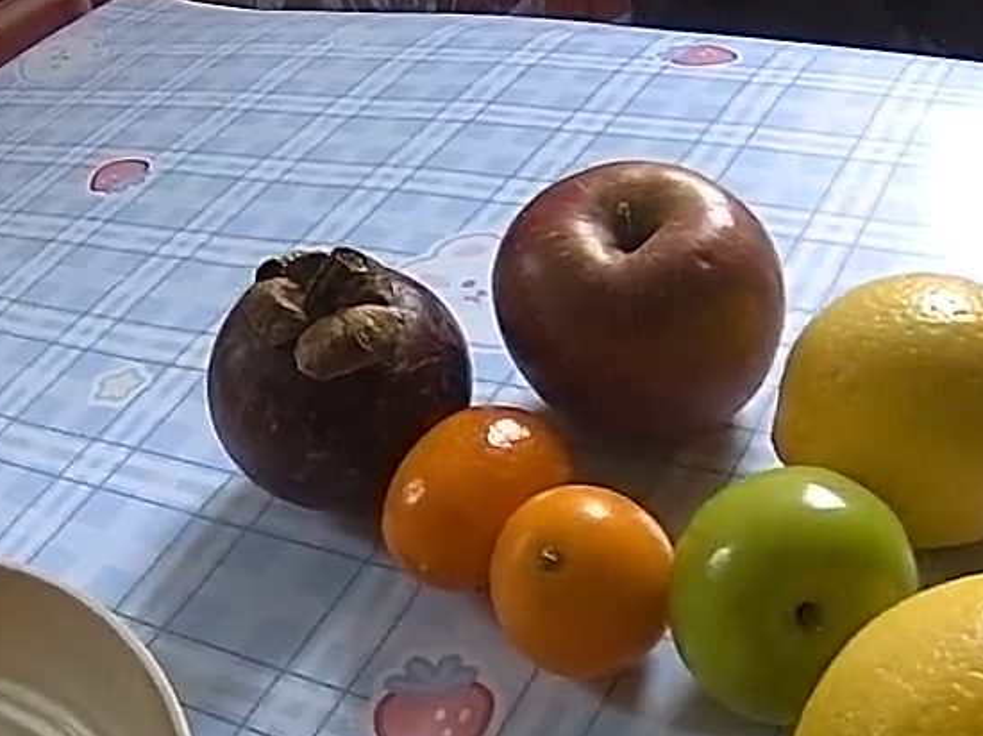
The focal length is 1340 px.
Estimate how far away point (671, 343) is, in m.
0.281
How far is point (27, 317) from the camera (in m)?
0.414
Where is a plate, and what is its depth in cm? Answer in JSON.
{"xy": [2, 727], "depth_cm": 26.7}
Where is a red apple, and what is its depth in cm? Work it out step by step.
Location: (638, 283)
Endpoints: (494, 300), (783, 300)
Size in pixels = 783 − 494 = 289 px
Real size ≈ 6.4 cm
Distance = focal length × real size / size in pixels = 1340 × 6.4 / 289 = 29.7 cm
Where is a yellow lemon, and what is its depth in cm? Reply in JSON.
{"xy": [926, 388], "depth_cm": 24.4}
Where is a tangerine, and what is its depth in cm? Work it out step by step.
Location: (460, 485)
Endpoints: (406, 567), (534, 413)
Size in pixels = √((534 − 406)² + (567 − 413)²) = 200 px
Real size ≈ 4.1 cm
Distance = focal length × real size / size in pixels = 1340 × 4.1 / 200 = 27.5 cm
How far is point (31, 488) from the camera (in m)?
0.343
